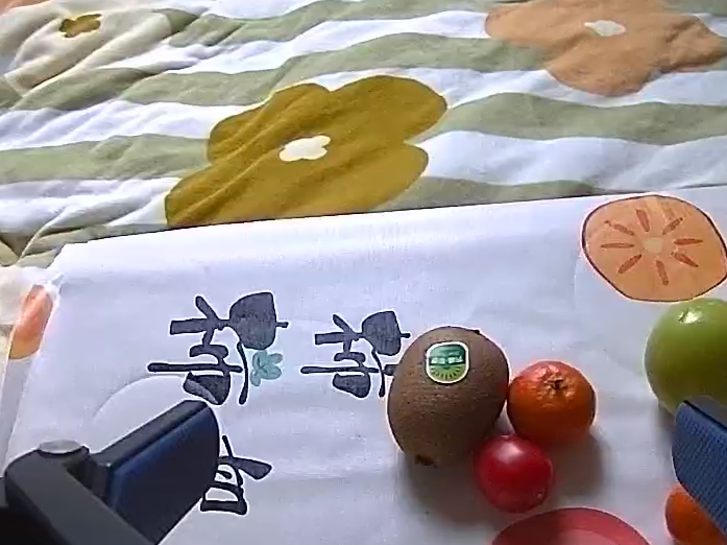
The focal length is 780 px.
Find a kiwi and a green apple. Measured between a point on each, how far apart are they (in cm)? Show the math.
Kiwi: at (447, 395), depth ≈ 31.3 cm
Green apple: at (704, 355), depth ≈ 31.4 cm
Difference in the image plane ≈ 11.0 cm
Depth difference = 31.4 - 31.3 = 0.1 cm
Distance = √(difference in the image plane² + depth difference²) = √(11.0² + 0.1²) = 11.0 cm
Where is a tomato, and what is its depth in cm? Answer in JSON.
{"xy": [512, 471], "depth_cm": 30.0}
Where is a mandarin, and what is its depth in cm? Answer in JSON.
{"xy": [552, 403], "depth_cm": 31.8}
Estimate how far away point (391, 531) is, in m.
0.305
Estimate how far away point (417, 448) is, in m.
0.312
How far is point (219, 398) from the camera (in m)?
0.354
